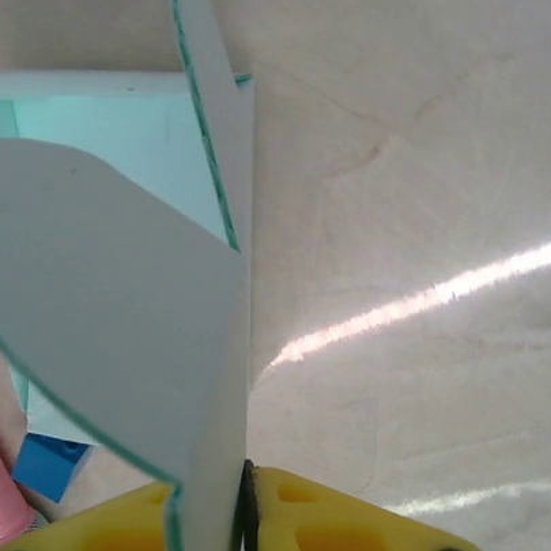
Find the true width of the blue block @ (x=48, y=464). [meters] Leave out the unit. 0.03
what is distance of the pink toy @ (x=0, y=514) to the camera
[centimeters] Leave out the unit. 32
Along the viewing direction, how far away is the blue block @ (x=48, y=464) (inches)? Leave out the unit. 11
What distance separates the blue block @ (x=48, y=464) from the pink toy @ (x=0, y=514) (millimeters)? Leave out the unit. 66
